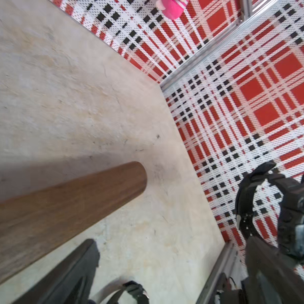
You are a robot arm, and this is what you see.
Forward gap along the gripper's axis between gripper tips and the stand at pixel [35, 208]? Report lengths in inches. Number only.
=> 1.3
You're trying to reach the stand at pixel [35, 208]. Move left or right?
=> left
